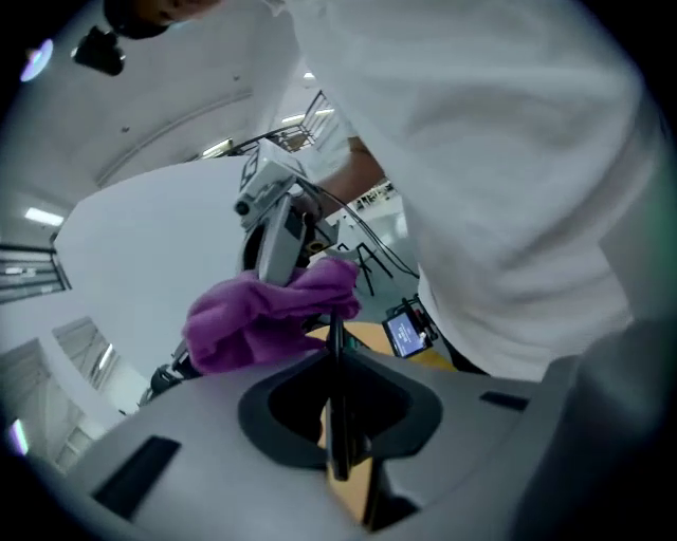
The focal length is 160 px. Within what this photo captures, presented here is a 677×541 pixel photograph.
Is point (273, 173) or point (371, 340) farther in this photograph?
point (371, 340)

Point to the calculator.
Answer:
(335, 423)

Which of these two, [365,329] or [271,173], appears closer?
[271,173]

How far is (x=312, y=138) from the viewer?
4053mm

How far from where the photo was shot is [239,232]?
1845 mm

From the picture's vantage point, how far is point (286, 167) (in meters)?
0.15

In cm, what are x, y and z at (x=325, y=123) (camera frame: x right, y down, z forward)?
(-29.1, -409.4, 347.6)

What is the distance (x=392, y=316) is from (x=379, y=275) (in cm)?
188.7

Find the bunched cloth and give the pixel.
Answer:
(264, 317)

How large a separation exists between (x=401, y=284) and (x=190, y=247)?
2.63 meters

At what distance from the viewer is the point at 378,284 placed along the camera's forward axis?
2.15m

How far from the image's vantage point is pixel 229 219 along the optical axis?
5.782 ft

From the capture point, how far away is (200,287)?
157.4 cm

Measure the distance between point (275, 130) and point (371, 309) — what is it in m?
4.86

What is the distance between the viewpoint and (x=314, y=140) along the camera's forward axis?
403.8 cm

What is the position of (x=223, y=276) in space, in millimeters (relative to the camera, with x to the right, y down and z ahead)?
(-1383, 73, 1734)

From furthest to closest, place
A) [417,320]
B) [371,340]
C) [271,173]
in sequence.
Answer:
[371,340] → [417,320] → [271,173]

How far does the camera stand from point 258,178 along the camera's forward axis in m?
0.15

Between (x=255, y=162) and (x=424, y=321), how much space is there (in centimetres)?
44.8
